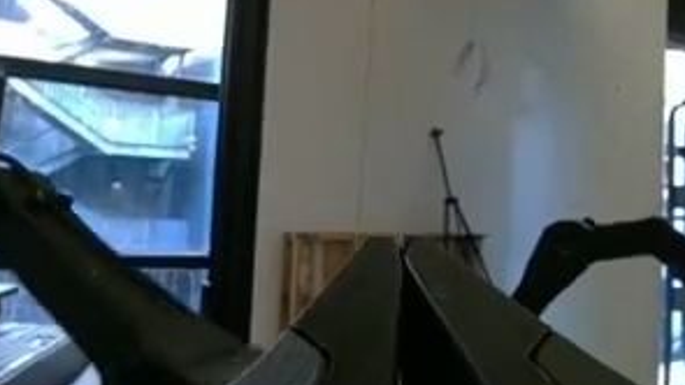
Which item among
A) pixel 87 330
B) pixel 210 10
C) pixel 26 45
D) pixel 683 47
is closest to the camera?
pixel 87 330

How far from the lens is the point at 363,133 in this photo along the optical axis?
137.24 inches

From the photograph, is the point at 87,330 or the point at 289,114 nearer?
the point at 87,330

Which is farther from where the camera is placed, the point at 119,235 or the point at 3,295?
the point at 119,235

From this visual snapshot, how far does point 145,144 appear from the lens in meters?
3.569

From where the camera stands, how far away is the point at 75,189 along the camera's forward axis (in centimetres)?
342.7

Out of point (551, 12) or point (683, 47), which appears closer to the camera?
point (551, 12)

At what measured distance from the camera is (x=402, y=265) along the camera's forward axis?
94 mm

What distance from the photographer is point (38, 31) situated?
3300 mm

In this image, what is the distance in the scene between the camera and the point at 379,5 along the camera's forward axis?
3.459 metres

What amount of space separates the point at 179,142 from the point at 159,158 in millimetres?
129

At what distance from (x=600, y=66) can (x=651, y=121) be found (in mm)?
335

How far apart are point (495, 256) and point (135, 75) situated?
1911 millimetres

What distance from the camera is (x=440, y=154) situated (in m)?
3.594

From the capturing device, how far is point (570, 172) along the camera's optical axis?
3.465 meters

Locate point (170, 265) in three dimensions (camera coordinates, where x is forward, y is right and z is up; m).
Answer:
(3.639, -0.831, -0.349)

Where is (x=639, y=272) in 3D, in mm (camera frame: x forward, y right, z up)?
(3425, 1326, -354)

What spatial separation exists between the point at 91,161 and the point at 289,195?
0.934 m

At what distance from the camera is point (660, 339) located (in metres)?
3.476

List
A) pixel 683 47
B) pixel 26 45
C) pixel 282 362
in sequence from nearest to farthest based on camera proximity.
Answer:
pixel 282 362 < pixel 26 45 < pixel 683 47

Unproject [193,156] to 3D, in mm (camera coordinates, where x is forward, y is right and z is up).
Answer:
(3690, -735, 180)

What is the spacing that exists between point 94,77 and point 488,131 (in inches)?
74.02

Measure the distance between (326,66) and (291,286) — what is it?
3.492 ft
